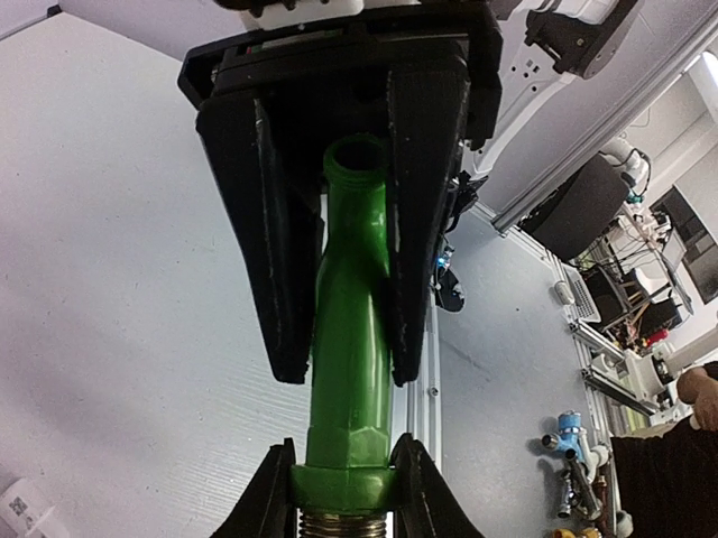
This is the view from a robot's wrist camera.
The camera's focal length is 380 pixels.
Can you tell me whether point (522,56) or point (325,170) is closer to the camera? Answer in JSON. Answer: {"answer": "point (325,170)"}
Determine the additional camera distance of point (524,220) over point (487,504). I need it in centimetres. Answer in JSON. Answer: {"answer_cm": 91.1}
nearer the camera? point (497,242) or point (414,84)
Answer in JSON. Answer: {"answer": "point (414,84)"}
